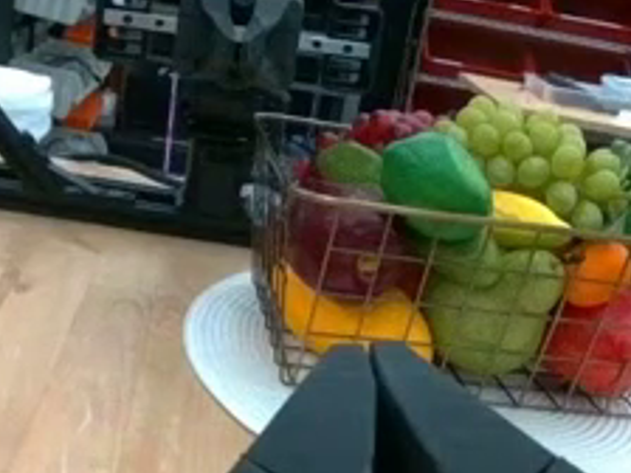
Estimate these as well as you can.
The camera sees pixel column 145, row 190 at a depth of 0.786 m.
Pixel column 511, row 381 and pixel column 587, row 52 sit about 4.216 m from each other.
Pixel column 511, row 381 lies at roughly 0.578 m from the camera.
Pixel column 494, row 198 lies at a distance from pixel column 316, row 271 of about 0.119 m.
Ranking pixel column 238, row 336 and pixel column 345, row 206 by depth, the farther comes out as pixel column 238, row 336.
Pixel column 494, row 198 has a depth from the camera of 0.541 m.
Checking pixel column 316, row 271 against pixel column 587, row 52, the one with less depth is pixel column 316, row 271.
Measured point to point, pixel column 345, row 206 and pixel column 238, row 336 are 0.141 m apart.
